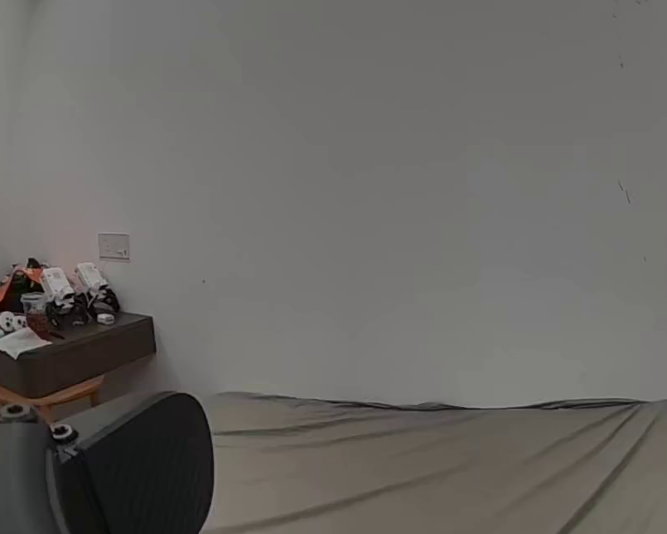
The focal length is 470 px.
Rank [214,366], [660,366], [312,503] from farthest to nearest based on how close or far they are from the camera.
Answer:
[214,366] → [660,366] → [312,503]

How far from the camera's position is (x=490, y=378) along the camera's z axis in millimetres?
1352

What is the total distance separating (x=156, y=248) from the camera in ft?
5.554

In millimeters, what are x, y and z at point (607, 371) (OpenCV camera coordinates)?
(786, 348, 1231)

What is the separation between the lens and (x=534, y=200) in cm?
124.1

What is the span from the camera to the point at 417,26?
1289 millimetres

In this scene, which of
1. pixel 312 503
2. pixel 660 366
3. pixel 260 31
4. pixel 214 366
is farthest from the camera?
pixel 214 366

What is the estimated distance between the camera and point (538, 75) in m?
1.188

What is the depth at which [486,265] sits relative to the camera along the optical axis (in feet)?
4.300

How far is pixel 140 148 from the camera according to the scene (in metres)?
1.676

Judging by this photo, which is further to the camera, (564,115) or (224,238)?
(224,238)

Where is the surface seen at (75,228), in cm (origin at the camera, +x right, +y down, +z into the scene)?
(-108.4, -10.6, 183.0)

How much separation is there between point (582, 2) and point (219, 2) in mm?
1253

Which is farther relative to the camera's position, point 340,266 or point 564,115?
point 340,266

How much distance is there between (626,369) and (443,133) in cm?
91.0

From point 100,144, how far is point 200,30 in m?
0.606

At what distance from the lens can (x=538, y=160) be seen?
1222mm

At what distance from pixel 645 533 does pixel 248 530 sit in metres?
0.742

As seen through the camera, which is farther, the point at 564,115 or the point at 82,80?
the point at 82,80

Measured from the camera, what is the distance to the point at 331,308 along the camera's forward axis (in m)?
1.489

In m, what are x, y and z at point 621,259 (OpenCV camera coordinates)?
(0.814, 0.002, 1.176)

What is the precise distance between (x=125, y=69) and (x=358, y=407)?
148.9 cm

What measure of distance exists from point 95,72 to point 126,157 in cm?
41.8
